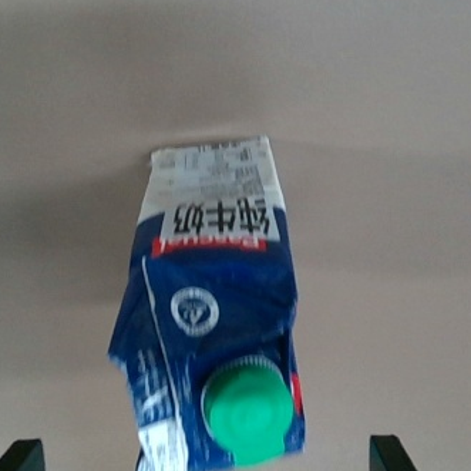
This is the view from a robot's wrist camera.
> With the gripper opened to 0.06 m, will the green cap at (246, 413) fit between the fingers? (Y/N)
Y
